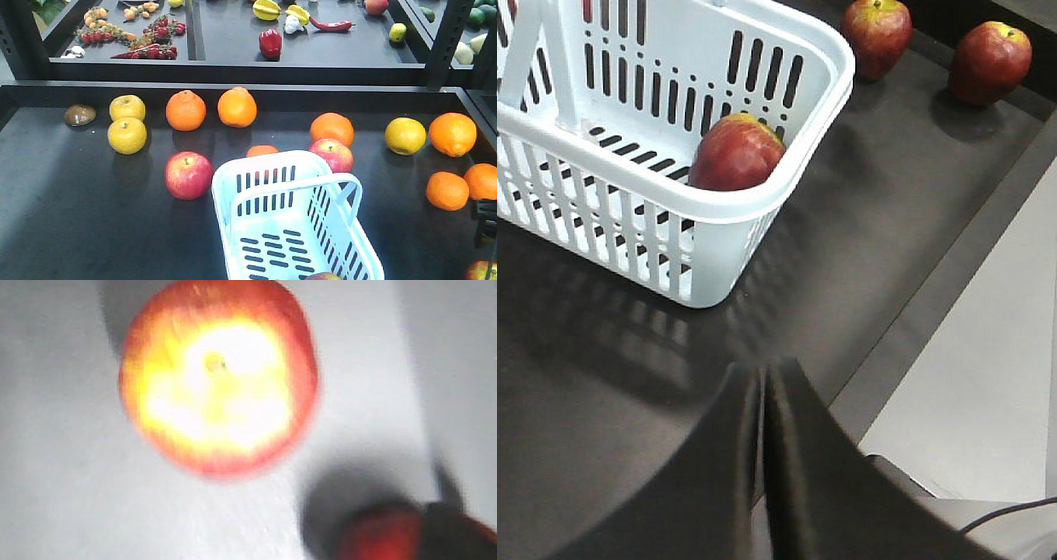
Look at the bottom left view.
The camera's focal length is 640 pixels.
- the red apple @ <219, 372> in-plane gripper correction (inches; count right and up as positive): [0.2, 0.2]
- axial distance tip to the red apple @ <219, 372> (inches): 3.3
